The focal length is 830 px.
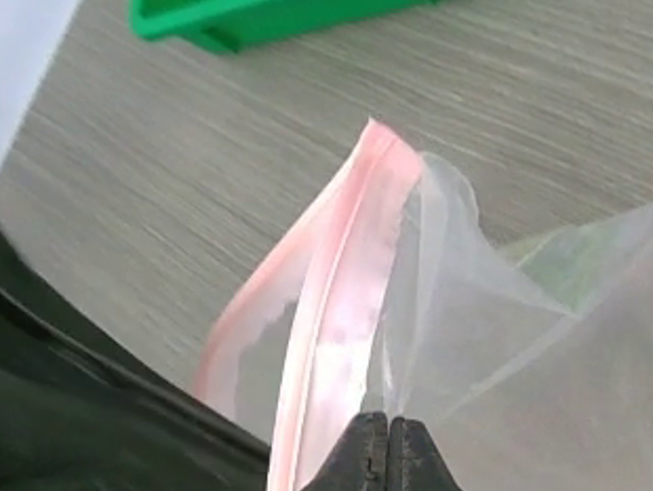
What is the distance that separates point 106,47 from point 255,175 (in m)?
0.206

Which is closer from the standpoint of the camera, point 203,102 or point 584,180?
point 584,180

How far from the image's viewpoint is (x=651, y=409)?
347mm

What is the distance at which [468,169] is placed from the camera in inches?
17.51

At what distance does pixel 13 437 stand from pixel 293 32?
15.96 inches

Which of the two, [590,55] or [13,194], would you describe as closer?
[590,55]

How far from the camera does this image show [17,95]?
2.551 ft

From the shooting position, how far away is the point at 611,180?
0.395 m

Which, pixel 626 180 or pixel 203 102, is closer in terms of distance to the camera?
pixel 626 180

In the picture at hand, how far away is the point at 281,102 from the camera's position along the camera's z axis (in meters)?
0.540

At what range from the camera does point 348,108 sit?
50.7 centimetres

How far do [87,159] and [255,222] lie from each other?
18.5 cm

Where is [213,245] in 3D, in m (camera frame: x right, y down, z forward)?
(-0.072, 0.001, 0.546)

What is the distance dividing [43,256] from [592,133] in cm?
43.0

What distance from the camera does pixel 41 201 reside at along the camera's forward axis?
0.671 m

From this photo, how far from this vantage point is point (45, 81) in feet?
2.313

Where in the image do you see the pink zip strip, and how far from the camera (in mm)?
(329,317), 150 mm

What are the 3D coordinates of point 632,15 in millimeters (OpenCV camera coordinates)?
(153, -114, 411)
